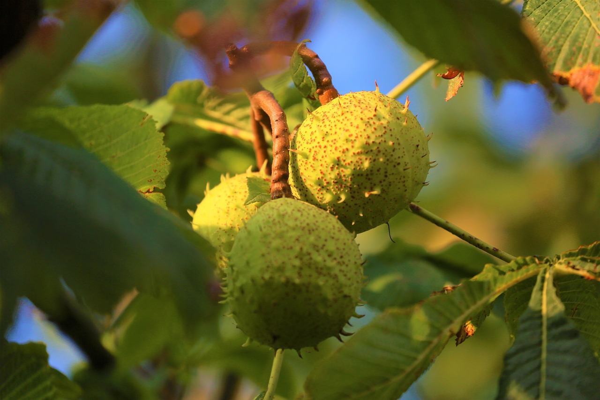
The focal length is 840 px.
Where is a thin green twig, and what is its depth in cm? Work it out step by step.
Position in the image: (460, 233)
Edge pixels: (409, 205), (513, 259)
Size in the image = √((513 − 409)² + (259 − 205)²) = 117 px
Real size ≈ 4.4 cm
Depth = focal length × real size / size in the image = 840 × 4.4 / 117 = 31.6 cm
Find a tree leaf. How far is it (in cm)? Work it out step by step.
Position in the image: (110, 139)
Edge pixels: (33, 109), (168, 164)
Size in the image = √((168 − 33)² + (164 − 109)²) = 146 px
Real size ≈ 5.7 cm
Depth = focal length × real size / size in the image = 840 × 5.7 / 146 = 32.8 cm
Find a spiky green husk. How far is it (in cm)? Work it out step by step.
Position in the image: (293, 275)
Edge pixels: (285, 347), (300, 201)
Size in the image = √((300 − 285)² + (347 − 201)²) = 147 px
Real size ≈ 4.8 cm
Depth = focal length × real size / size in the image = 840 × 4.8 / 147 = 27.4 cm
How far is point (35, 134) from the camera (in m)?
0.24
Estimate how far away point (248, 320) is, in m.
0.28
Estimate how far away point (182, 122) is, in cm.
42.8
